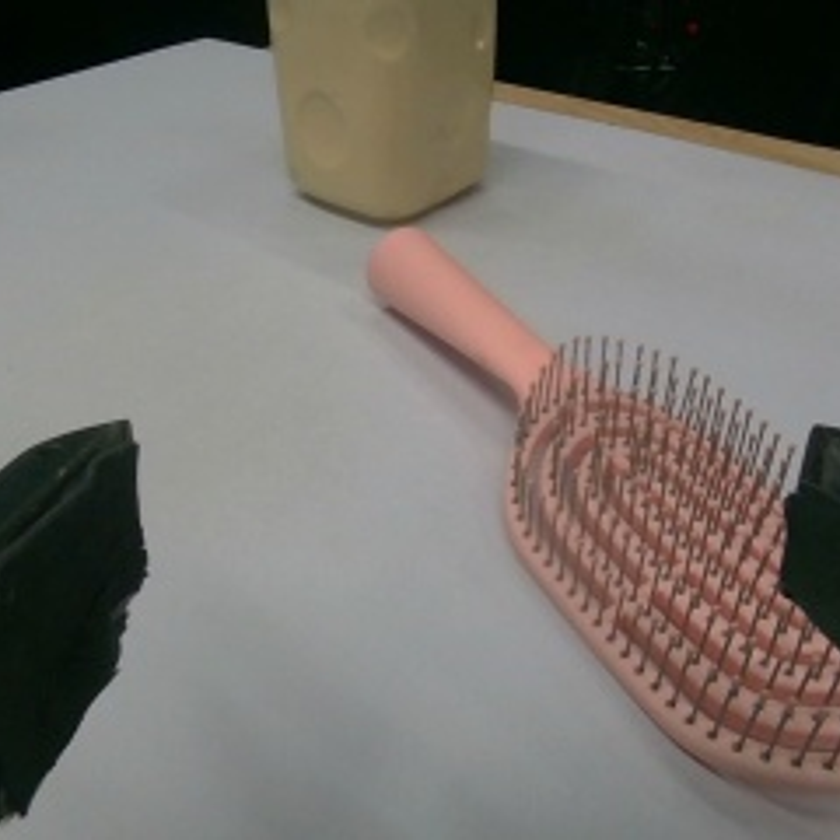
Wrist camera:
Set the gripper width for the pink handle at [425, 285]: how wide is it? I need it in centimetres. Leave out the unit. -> 2.1
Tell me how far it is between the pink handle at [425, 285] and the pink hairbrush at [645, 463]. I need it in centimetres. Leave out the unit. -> 10.1
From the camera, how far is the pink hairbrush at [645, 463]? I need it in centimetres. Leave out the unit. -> 20.4
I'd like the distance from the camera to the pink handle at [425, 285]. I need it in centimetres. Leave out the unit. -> 26.5
